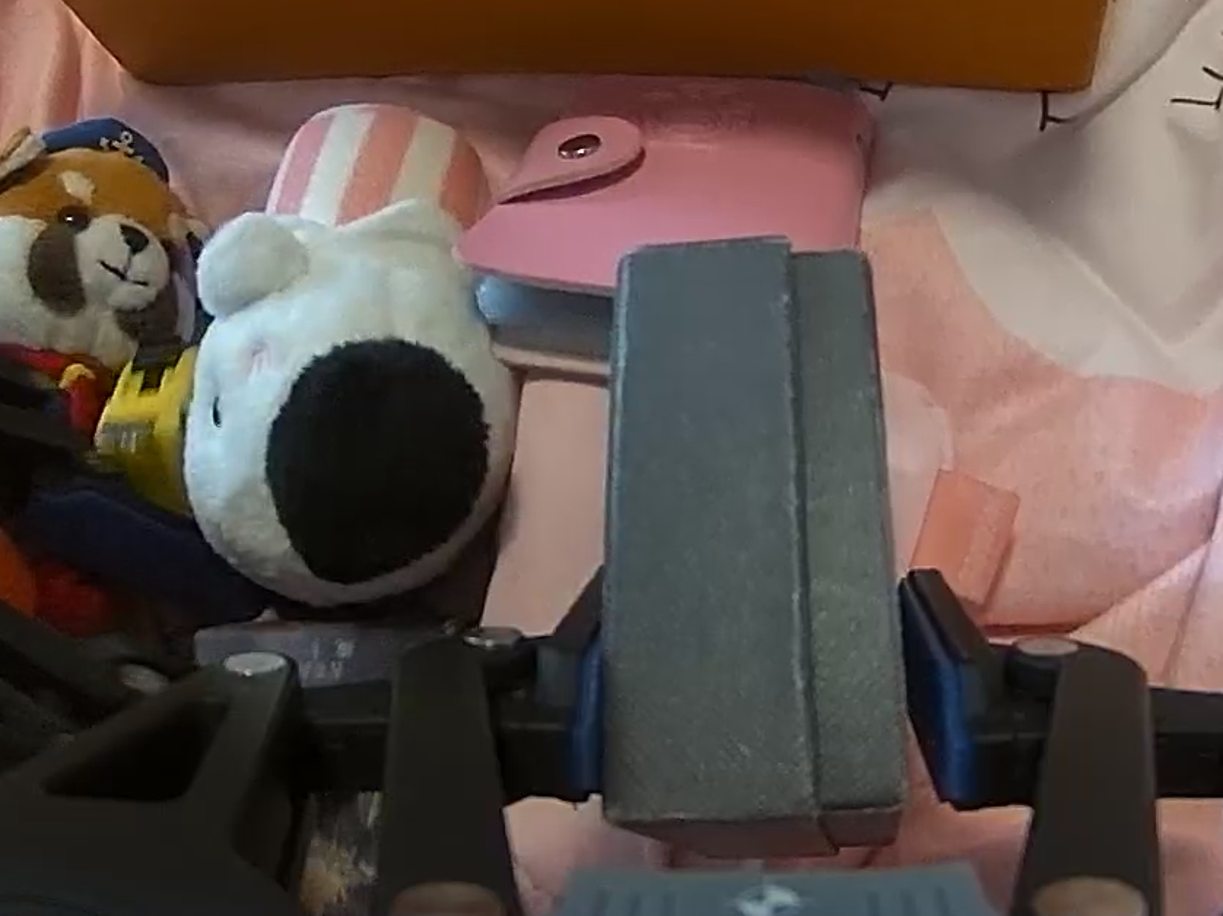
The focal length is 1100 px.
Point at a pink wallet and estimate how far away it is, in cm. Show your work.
Pixel: (663, 158)
Endpoints: (501, 186), (863, 186)
Apparent size = 863 - 501 = 362 px
Physical size ≈ 8.0 cm
Distance = focal length * physical size / apparent size = 1100 * 8.0 / 362 = 24.3 cm
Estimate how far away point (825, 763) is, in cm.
10.4
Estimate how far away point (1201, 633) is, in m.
0.184
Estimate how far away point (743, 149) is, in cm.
24.5
